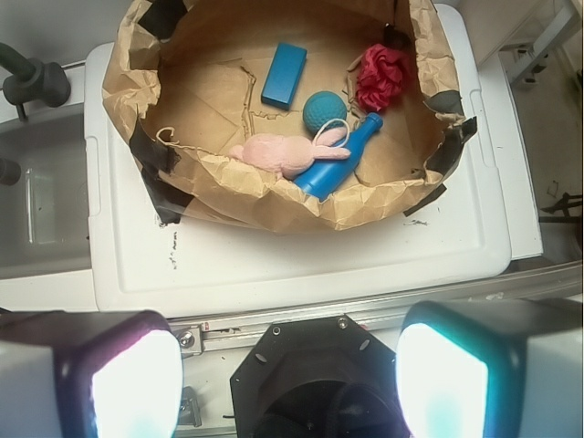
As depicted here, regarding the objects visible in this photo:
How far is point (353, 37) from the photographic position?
0.317m

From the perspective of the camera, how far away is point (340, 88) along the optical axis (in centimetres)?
31.6
